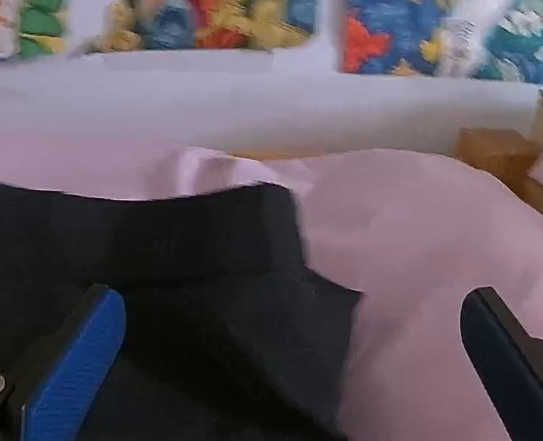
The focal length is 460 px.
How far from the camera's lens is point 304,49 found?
430mm

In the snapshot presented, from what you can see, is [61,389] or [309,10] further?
[309,10]

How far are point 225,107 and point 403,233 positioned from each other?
258 millimetres

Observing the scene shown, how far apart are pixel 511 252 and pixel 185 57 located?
355mm

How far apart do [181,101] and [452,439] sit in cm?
40.5

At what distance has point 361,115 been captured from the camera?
465mm

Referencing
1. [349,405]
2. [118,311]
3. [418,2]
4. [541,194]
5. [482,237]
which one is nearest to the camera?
[118,311]

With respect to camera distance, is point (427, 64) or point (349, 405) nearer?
point (349, 405)

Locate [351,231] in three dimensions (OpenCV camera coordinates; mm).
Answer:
(53, 8, 301)

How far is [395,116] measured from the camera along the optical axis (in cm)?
46.4

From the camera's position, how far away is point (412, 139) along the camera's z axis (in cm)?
47.5

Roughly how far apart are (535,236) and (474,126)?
10.36 inches

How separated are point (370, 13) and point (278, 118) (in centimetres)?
14.5

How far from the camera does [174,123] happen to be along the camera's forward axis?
18.70 inches

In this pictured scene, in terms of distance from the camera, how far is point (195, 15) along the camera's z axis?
0.41m

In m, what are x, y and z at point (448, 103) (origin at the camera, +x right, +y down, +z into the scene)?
(0.191, -0.123, 0.455)

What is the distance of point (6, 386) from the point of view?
0.242 ft

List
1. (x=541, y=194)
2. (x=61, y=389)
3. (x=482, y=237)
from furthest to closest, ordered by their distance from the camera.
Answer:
(x=541, y=194), (x=482, y=237), (x=61, y=389)

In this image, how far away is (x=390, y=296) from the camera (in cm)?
24.6

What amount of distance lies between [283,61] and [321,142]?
98 millimetres

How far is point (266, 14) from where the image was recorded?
41.2cm

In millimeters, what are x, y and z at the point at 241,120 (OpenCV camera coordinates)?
(-32, -105, 471)
